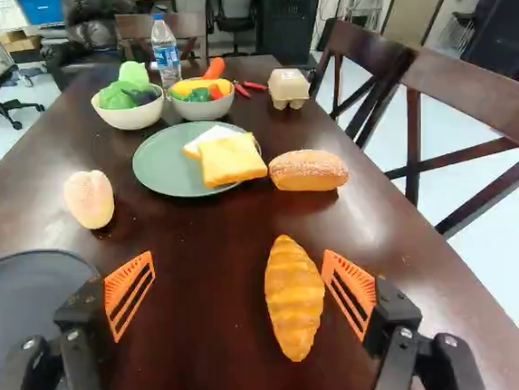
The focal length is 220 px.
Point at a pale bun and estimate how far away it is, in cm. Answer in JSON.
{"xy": [88, 199], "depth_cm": 31.1}
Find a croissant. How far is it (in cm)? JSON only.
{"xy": [295, 295], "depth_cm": 22.2}
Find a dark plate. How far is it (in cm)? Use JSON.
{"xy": [4, 306], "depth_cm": 25.3}
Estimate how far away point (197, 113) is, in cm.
51.0
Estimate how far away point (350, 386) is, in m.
0.204
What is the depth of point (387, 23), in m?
3.346
